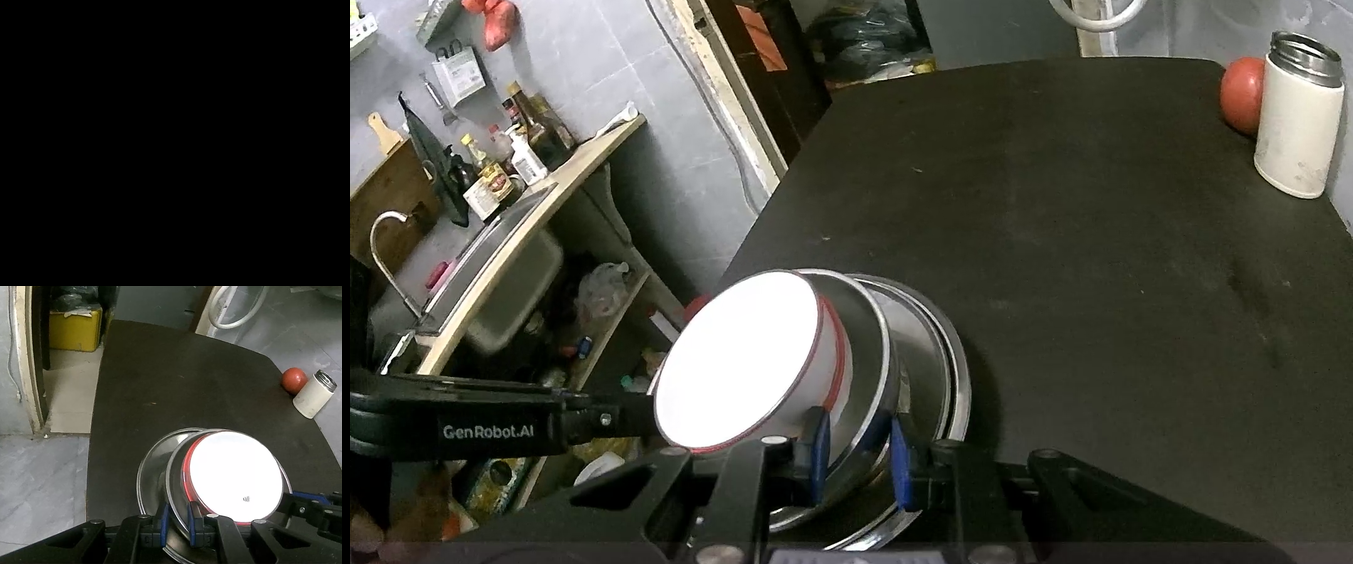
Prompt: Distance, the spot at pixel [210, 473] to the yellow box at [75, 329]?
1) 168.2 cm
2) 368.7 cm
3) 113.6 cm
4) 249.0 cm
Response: 1) 168.2 cm

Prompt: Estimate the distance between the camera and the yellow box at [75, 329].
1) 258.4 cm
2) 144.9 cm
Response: 2) 144.9 cm

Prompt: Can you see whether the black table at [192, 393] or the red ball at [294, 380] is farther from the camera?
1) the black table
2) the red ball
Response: 2) the red ball

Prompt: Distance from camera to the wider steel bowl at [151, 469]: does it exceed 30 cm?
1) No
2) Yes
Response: 1) No

